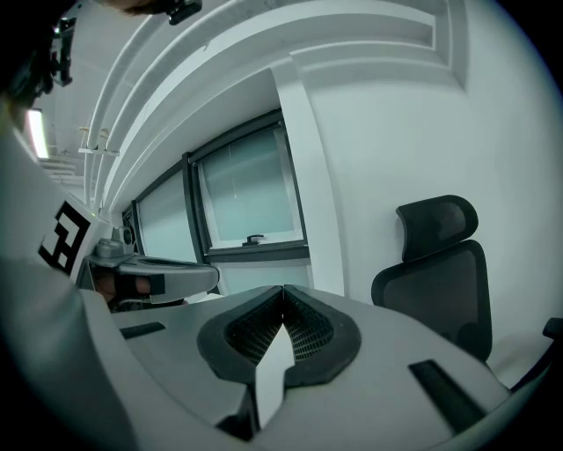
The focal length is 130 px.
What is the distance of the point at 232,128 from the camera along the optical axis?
79.4 centimetres

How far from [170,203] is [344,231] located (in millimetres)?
1591

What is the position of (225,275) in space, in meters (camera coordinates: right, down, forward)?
(-0.470, 0.438, 1.008)

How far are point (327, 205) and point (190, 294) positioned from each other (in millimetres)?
403

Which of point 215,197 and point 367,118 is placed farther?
point 215,197

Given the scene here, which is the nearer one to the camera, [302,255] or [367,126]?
[367,126]

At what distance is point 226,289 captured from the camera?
103.0 cm

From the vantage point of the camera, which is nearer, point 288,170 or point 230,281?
point 288,170

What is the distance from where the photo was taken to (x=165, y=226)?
4.058ft

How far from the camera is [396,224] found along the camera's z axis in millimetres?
380

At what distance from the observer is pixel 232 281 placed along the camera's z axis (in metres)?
0.995

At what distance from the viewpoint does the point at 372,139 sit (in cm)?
36.9

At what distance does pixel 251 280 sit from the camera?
939mm

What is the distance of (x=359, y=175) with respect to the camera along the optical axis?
40.3 centimetres

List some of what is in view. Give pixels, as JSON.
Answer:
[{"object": "chair", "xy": [436, 255]}]

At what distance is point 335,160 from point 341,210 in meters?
0.177

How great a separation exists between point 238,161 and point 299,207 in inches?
21.22

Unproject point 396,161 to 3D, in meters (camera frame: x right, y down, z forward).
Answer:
(0.393, -0.209, 0.353)
